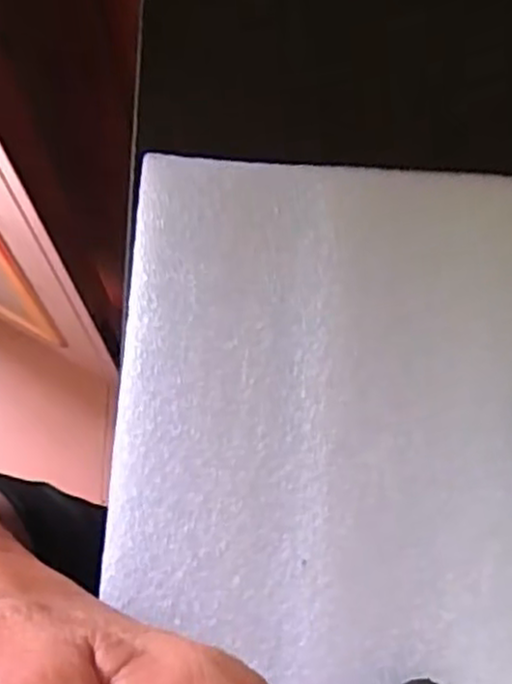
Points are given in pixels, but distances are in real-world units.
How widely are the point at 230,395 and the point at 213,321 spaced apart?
0.029 metres

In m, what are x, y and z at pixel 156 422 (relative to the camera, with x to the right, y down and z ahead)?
(-0.032, 0.026, 0.239)

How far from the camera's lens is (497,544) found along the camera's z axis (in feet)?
0.736

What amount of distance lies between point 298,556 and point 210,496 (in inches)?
1.29

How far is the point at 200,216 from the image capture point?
29.2cm

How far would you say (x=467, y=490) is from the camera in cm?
23.2

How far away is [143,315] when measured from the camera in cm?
26.1

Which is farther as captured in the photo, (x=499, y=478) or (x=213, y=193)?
(x=213, y=193)

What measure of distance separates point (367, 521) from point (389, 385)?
0.164 feet

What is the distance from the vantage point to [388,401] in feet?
0.818

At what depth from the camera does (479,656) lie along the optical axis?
20.7cm

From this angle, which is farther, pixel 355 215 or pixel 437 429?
pixel 355 215

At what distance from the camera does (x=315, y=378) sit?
0.250 meters

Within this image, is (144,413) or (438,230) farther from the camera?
(438,230)

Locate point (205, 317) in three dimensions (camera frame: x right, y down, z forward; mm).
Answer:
(-17, -8, 261)

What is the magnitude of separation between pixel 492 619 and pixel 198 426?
109 mm

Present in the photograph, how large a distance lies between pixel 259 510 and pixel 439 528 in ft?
0.186

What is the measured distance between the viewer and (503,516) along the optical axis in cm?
22.8

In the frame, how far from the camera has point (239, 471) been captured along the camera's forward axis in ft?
0.760

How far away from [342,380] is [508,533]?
2.90 inches

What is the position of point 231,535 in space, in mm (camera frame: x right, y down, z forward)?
(-8, 58, 221)
